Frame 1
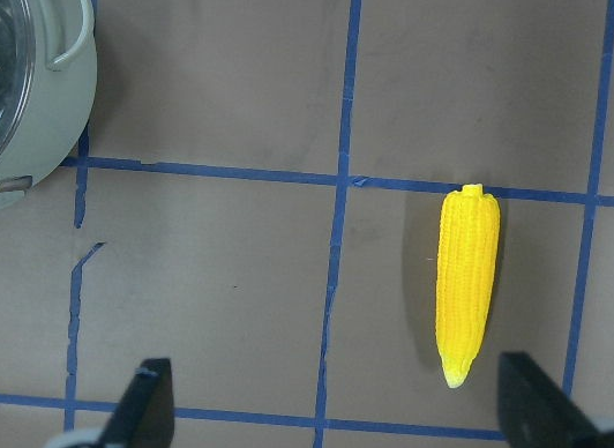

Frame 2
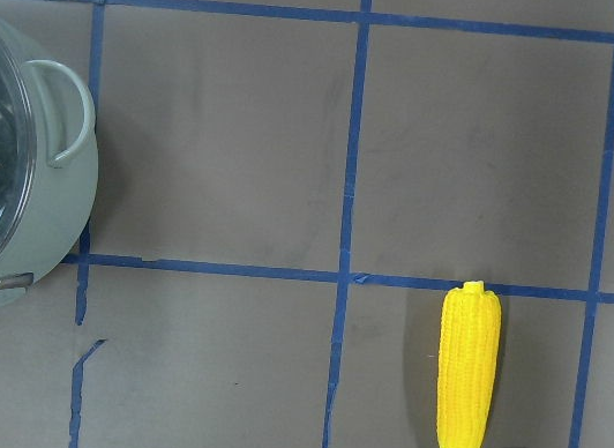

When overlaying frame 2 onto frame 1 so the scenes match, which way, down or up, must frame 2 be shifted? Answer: Up
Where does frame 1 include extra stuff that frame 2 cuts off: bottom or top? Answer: Bottom
